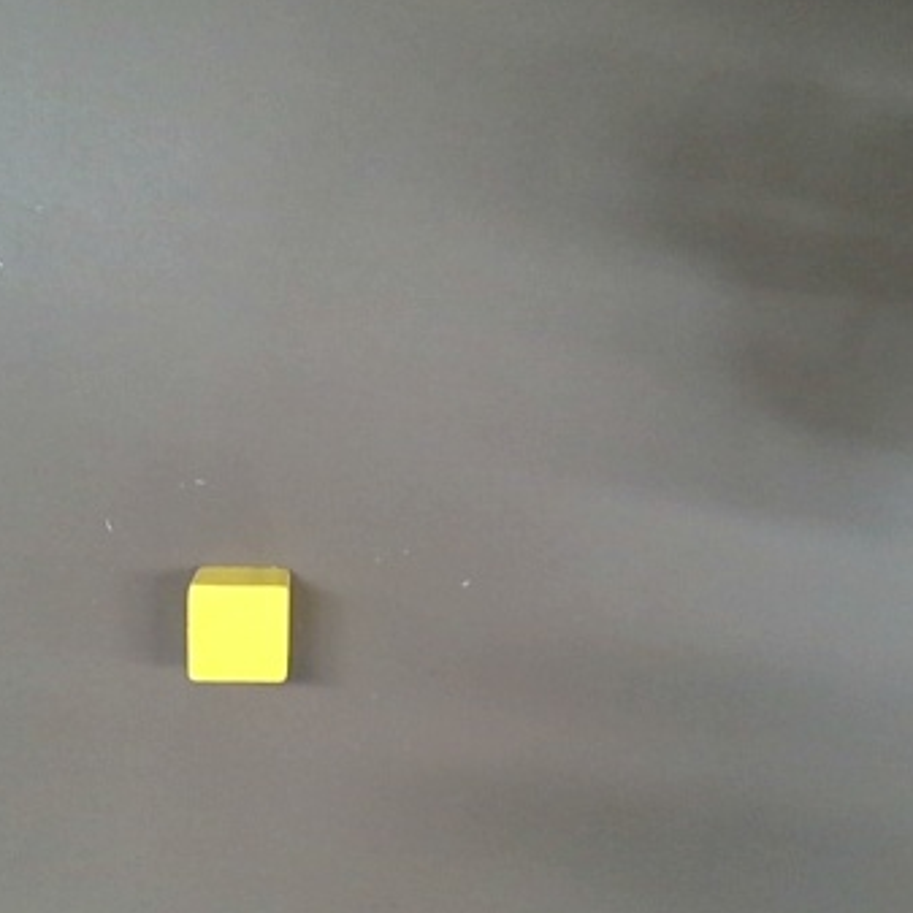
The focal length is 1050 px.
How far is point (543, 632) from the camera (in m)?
0.567
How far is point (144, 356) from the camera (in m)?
0.538
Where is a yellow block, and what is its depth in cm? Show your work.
Location: (237, 629)
Opposite edges: (185, 625), (291, 625)
Apparent size = 291 − 185 = 106 px
True size ≈ 5.2 cm
Depth = focal length × true size / apparent size = 1050 × 5.2 / 106 = 51.5 cm
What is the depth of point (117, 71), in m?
0.511
